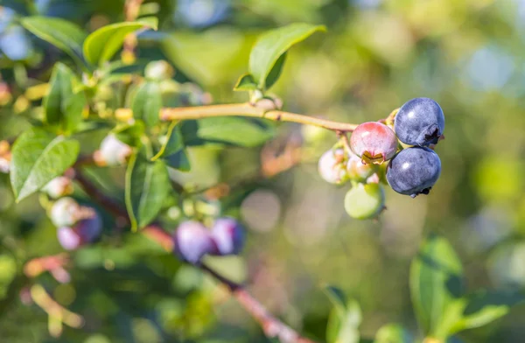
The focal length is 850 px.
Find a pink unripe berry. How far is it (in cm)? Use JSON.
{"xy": [374, 142], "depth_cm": 20.8}
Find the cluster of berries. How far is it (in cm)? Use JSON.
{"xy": [392, 149], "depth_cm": 21.3}
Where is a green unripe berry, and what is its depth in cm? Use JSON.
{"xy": [365, 200], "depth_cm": 23.5}
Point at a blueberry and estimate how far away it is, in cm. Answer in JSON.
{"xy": [414, 171], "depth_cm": 20.7}
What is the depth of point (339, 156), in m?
0.236
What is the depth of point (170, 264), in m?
0.394
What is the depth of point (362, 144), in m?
0.208
